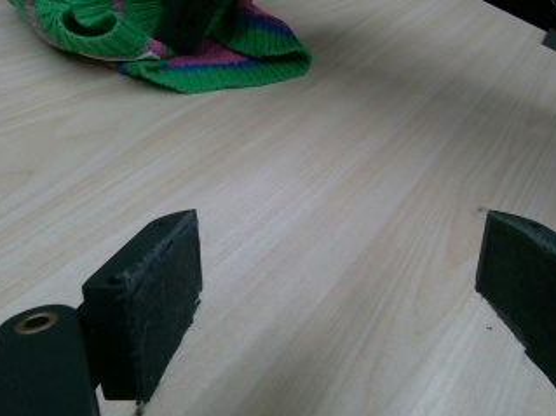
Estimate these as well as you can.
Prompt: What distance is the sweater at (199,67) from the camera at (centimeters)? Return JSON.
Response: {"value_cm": 22.8}

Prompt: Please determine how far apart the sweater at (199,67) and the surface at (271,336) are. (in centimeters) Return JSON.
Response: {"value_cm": 16.4}

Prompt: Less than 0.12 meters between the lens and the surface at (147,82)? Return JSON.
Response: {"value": false}

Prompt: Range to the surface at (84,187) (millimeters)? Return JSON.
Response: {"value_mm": 170}

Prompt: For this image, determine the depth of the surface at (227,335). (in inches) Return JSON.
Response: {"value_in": 5.5}

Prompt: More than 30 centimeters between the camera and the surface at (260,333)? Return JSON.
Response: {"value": false}

